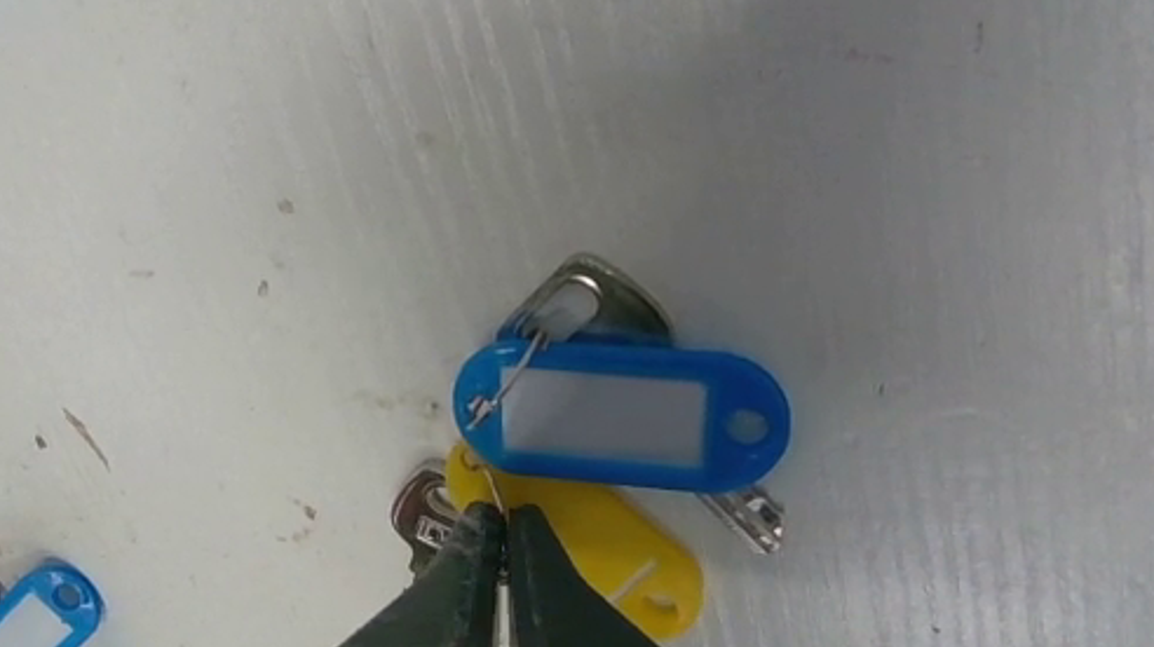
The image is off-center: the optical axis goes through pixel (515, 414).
Give three numbers, x, y, z, in millimetres: the position of the glossy blue tag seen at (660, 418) relative to the camera, with axes x right, y down, z forward. -> 21, 1, 129
In the camera's frame, with x right, y down, z forward, what is the (x, y, z) position of the yellow-headed key in millimetres? -> 18, 23, 146
